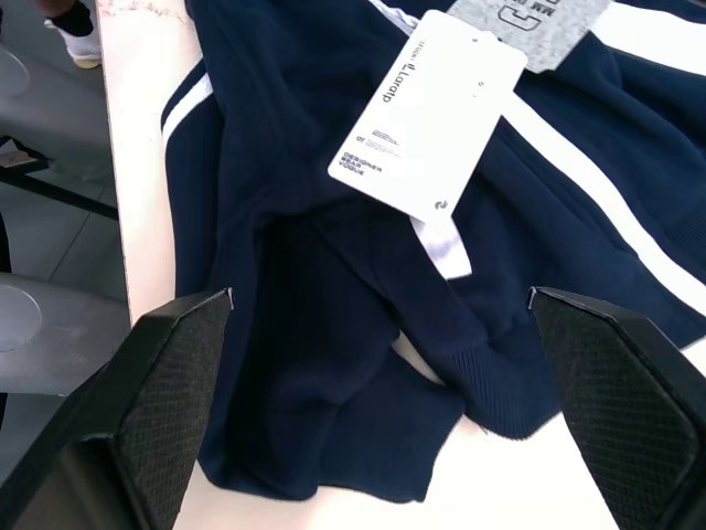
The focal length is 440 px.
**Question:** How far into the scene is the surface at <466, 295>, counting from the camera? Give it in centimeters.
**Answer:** roughly 19 cm

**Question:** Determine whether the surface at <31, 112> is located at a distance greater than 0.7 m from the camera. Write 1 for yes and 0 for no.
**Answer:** 0

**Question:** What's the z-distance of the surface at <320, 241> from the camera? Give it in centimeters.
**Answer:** roughly 19 cm

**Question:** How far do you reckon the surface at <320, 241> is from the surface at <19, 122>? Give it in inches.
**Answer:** roughly 15 in

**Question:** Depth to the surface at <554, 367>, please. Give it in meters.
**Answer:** roughly 0.09 m

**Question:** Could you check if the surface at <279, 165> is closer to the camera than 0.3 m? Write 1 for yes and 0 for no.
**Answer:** 1

